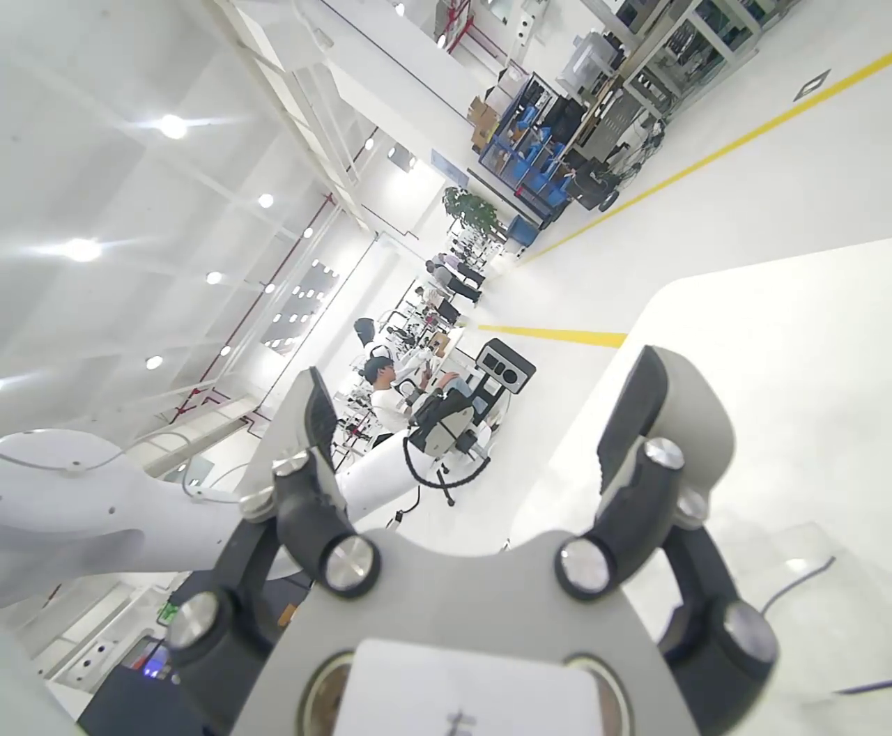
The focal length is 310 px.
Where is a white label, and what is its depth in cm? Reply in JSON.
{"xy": [401, 688], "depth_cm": 4.5}
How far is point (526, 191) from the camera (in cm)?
524.6
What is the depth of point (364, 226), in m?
7.315
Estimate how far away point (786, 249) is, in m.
1.284
